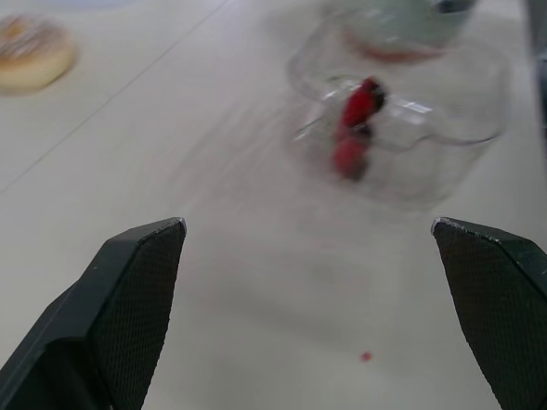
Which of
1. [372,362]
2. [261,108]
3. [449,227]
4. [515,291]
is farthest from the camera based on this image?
[261,108]

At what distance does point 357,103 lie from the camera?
294 millimetres

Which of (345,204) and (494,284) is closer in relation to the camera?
(494,284)

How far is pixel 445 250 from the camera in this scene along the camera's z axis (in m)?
0.096

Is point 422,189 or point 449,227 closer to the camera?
point 449,227

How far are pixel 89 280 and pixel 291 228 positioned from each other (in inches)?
7.82

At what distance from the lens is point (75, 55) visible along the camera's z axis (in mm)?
383

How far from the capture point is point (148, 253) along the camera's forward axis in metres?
0.076

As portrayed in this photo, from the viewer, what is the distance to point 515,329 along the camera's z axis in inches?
2.64

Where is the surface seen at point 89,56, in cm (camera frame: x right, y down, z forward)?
(-19.5, -15.8, 38.4)

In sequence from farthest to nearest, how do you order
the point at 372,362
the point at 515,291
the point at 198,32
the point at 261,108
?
the point at 198,32 → the point at 261,108 → the point at 372,362 → the point at 515,291

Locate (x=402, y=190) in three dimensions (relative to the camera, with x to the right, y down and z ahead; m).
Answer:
(0.103, -0.011, 0.290)

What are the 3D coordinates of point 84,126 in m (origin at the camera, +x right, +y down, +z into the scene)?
(-0.163, -0.067, 0.313)

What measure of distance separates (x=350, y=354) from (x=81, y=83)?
0.339 meters

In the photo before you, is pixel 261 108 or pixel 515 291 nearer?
pixel 515 291

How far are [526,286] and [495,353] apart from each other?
0.018 m

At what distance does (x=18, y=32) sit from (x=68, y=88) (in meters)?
0.071

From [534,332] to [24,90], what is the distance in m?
0.406

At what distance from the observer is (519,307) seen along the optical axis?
0.066 metres

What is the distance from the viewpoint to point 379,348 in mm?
208

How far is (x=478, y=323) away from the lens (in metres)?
0.079

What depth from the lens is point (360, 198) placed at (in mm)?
282

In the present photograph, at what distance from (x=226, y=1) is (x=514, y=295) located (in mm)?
530
